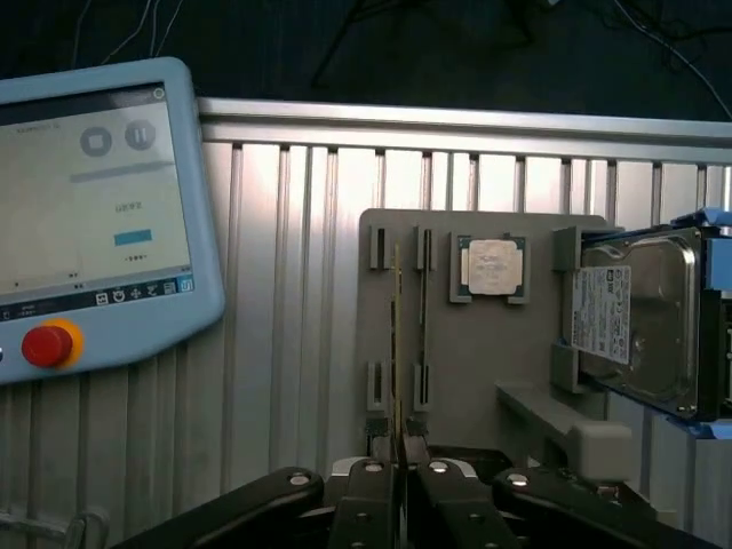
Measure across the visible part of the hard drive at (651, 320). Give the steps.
True size ≈ 10.5 cm
Opposite edges: (651, 228), (651, 406)
Size in the image = 406 - 228 = 178 px
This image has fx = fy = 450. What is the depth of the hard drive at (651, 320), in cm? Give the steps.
Depth = focal length · true size / size in the image = 450 · 10.5 / 178 = 26.5 cm
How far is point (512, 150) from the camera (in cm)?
38.2
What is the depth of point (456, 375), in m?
0.370
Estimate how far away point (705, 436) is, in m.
0.223
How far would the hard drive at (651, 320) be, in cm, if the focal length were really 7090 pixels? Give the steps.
Depth = focal length · true size / size in the image = 7090 · 10.5 / 178 = 418.2 cm
